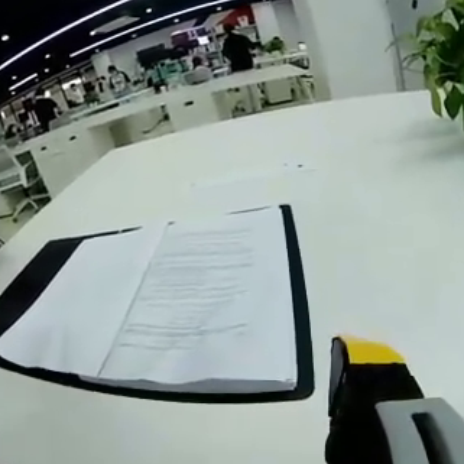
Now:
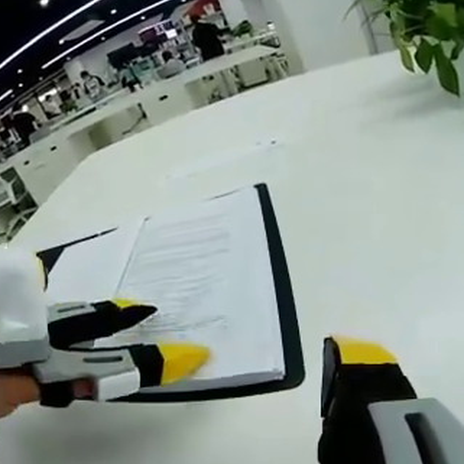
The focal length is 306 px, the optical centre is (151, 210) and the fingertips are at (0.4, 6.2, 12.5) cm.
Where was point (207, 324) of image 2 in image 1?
[226, 331]
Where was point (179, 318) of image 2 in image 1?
[199, 323]
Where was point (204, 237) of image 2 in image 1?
[227, 249]
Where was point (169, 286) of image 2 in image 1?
[191, 292]
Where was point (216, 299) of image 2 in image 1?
[236, 309]
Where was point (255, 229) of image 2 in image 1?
[277, 247]
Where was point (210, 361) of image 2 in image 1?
[227, 366]
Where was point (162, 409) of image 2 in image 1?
[176, 408]
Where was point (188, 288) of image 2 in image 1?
[209, 295]
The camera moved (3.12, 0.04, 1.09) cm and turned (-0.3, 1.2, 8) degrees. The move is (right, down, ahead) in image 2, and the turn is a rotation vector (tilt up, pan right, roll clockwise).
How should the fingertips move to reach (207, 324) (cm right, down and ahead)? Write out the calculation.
Match in image 1: (226, 331)
Lens distortion: too large to triangulate
Depth by eye ≈ 26.1 cm
Right of the camera ≈ 5.0 cm
Down from the camera ≈ 10.3 cm
From the fingertips = (right, down, depth) - fingertips = (5.0, 10.3, 26.1) - (0.4, 6.2, 12.5) = (4.6, 4.1, 13.6) cm
Between the fingers? no
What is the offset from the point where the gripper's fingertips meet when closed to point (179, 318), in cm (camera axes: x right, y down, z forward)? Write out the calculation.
Match in image 1: (199, 323)
Lens distortion: too large to triangulate
Depth by eye ≈ 28.3 cm
Right of the camera ≈ 2.7 cm
Down from the camera ≈ 10.5 cm
From the fingertips = (right, down, depth) - fingertips = (2.7, 10.5, 28.3) - (0.4, 6.2, 12.5) = (2.3, 4.3, 15.8) cm
Between the fingers? no
